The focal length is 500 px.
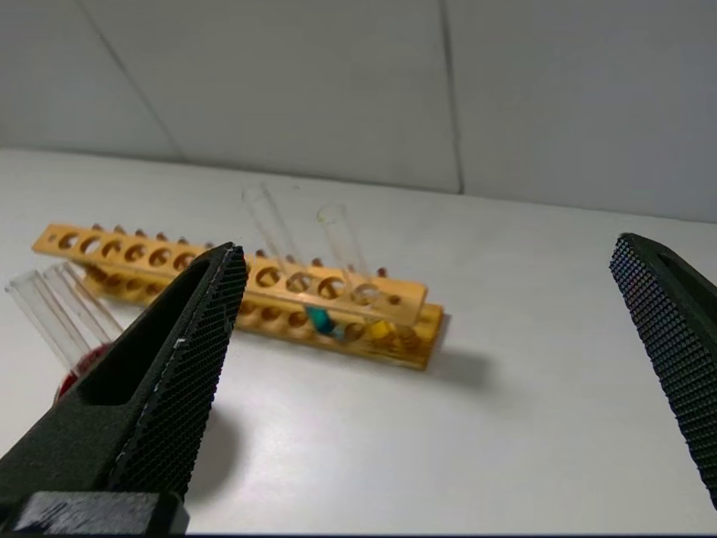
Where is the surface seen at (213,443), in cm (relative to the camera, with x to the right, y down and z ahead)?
(-12.5, 15.1, 43.6)

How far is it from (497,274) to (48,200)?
0.633 metres

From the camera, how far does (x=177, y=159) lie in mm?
710

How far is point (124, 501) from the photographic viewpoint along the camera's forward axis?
6.5 centimetres

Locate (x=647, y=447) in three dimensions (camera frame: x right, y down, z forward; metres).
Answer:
(0.214, 0.133, 0.349)

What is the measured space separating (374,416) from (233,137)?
393 millimetres

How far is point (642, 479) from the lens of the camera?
33.8 centimetres

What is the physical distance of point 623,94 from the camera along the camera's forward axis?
38.6 centimetres

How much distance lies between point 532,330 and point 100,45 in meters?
0.561

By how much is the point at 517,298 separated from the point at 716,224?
0.674 ft

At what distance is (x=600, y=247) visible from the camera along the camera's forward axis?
0.463 metres

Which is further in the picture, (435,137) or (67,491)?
(435,137)

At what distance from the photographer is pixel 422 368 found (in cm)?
42.4

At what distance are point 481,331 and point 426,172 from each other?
0.196m

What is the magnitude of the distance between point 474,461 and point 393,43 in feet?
1.165

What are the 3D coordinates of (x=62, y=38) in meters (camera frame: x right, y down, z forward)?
(-0.340, -0.265, 0.591)

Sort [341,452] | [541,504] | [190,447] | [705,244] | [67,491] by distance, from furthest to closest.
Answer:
[705,244] > [341,452] > [541,504] > [190,447] > [67,491]

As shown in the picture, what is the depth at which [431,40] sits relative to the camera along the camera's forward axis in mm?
414

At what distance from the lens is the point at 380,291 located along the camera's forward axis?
0.386 m

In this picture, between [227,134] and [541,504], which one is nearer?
[541,504]

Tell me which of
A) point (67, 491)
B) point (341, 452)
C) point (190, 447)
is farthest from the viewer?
point (341, 452)

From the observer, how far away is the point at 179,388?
90 millimetres
